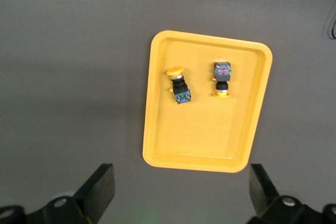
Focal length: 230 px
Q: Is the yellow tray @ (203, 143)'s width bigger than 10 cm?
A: Yes.
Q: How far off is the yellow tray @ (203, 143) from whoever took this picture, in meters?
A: Approximately 0.595 m.
